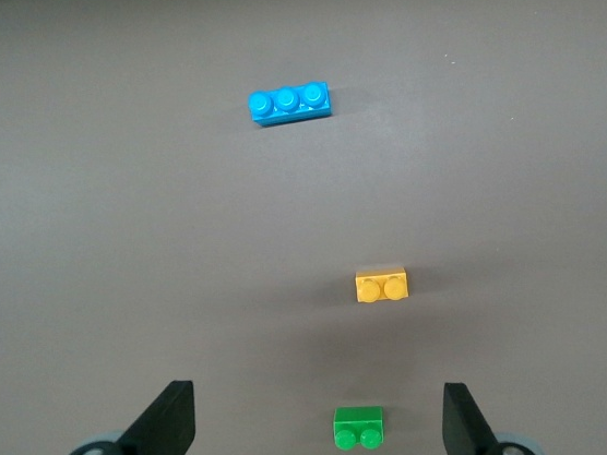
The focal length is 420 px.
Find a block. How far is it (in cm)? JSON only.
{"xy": [292, 103], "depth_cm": 49.4}
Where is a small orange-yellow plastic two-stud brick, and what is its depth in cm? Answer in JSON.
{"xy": [377, 285], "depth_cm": 50.6}
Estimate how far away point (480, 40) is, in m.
0.52
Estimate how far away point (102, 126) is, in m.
0.55
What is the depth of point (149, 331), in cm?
57.5
